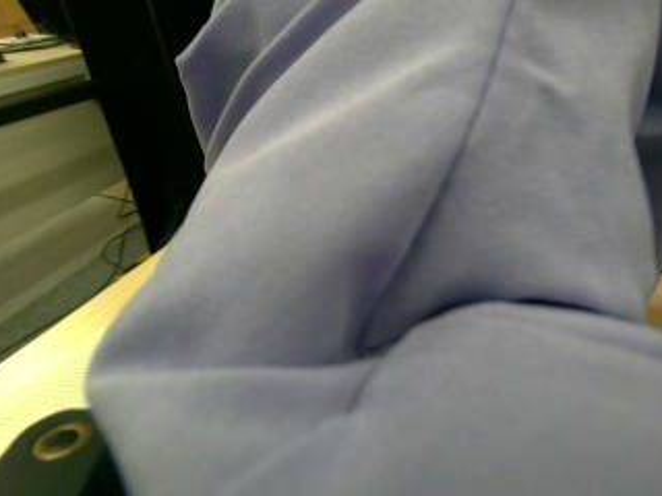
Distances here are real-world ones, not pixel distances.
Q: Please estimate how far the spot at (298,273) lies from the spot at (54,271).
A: A string stretched from the spot at (298,273) to the spot at (54,271) would measure 75.6 inches.
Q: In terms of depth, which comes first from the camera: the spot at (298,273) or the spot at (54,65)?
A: Comparing how far the spot at (298,273) and the spot at (54,65) are from the camera, the nearer is the spot at (298,273).
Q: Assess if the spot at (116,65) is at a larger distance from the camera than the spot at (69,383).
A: Yes.
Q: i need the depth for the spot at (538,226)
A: The camera sees the spot at (538,226) at a depth of 2.6 inches.
